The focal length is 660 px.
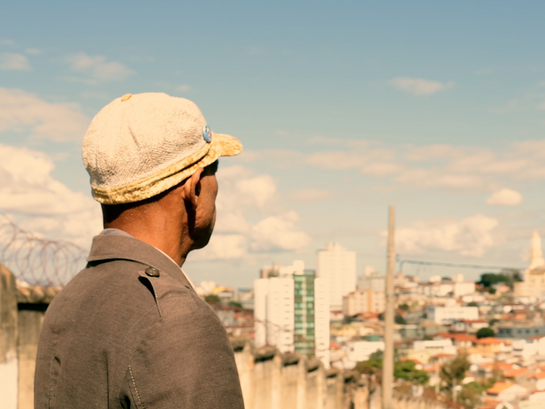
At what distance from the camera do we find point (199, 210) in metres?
1.84

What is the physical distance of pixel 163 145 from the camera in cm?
176

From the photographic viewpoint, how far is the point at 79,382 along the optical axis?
1.63m

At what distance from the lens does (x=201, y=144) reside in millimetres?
1834

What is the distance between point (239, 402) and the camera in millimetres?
1549

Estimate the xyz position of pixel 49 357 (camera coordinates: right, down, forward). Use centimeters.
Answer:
(-61, 42, 182)

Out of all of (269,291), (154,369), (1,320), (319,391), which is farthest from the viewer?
(269,291)

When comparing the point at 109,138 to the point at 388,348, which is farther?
the point at 388,348

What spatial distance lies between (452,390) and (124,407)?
235 ft

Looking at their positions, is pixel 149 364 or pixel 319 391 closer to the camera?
pixel 149 364

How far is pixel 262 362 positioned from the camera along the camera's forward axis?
10.00 meters

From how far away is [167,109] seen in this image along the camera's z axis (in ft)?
5.93

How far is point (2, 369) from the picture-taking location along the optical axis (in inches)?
233

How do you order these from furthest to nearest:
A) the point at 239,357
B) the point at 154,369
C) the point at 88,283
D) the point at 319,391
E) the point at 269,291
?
the point at 269,291 → the point at 319,391 → the point at 239,357 → the point at 88,283 → the point at 154,369

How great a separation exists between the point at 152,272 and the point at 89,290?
20 cm

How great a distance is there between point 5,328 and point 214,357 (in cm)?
502

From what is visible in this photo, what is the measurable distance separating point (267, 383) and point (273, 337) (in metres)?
0.76

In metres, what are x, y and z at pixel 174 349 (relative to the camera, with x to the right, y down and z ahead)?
(-0.22, 0.32, 1.48)

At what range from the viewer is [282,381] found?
10679 mm

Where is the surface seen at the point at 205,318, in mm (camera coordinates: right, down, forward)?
(-155, 263, 1528)

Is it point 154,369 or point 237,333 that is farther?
point 237,333

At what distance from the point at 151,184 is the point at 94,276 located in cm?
28

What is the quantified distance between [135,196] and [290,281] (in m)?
26.0
